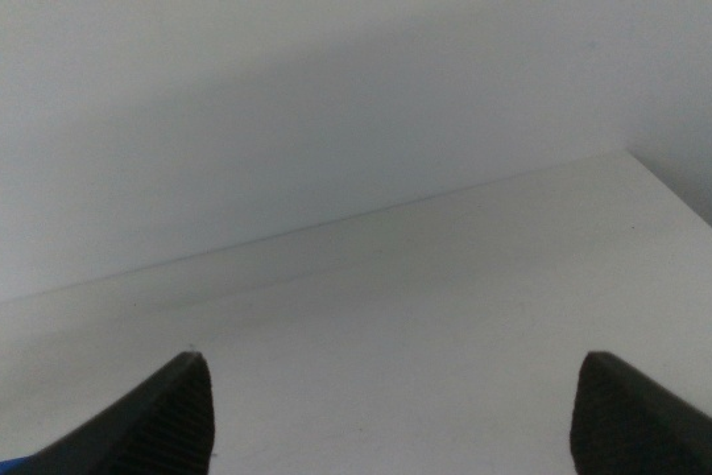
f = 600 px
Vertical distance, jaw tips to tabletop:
0.187 m
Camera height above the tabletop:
0.268 m
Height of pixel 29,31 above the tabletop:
0.273 m
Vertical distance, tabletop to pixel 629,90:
0.063 m
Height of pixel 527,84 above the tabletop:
0.096 m
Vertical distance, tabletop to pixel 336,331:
0.000 m
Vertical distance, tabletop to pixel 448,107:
0.094 m
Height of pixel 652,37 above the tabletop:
0.109 m
